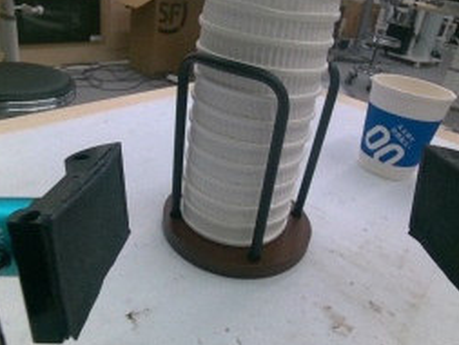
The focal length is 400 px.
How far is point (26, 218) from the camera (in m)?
0.069
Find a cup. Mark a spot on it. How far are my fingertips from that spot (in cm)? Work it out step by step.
Where the fingertips would meet: pixel (267, 189), depth ≈ 11.4 cm
Cup: pixel (409, 104), depth ≈ 36.0 cm
Ahead = object depth - fingertip depth = 36.0 - 11.4 = 24.6 cm
Right of the fingertips ≈ 15.0 cm
Down from the fingertips ≈ -6.1 cm
Distance = √(ahead² + right² + down²) = √(24.6² + 15.0² + (-6.1)²) = 29.5 cm
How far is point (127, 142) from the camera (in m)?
0.386
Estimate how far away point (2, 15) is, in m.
1.660
